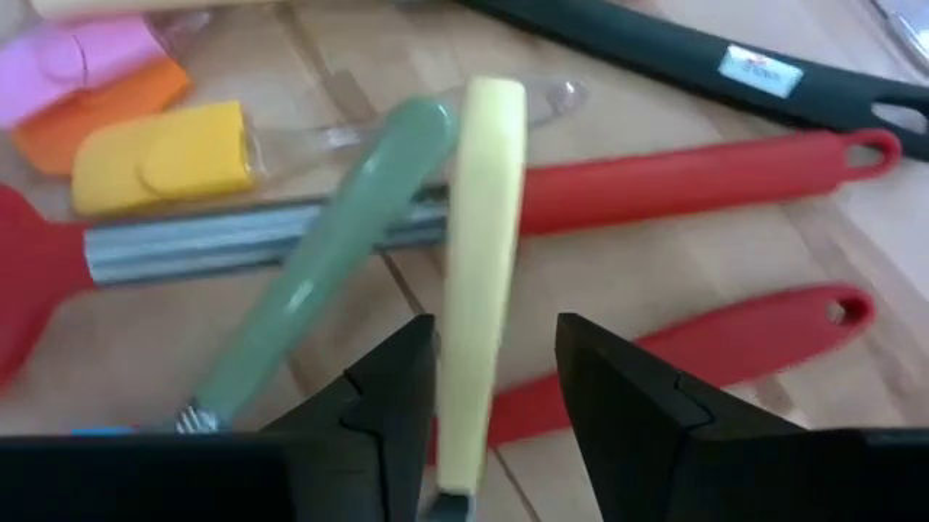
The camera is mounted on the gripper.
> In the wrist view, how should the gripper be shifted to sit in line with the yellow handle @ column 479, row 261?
0.7 cm to the left and 2.0 cm up.
